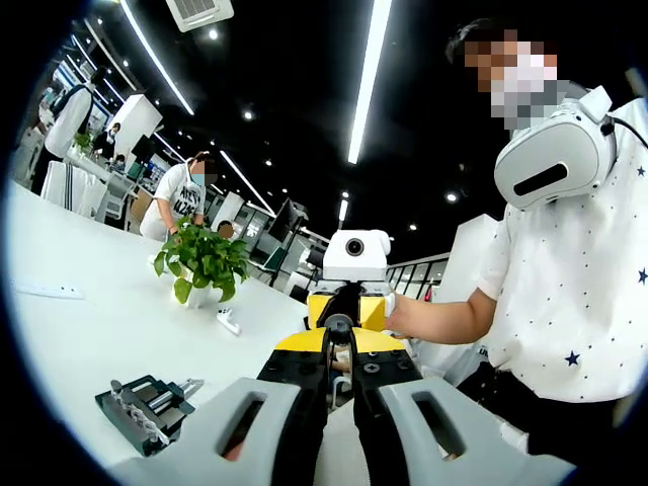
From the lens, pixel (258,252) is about 533cm away.
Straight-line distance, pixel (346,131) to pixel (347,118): 23cm.
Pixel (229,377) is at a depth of 37cm.
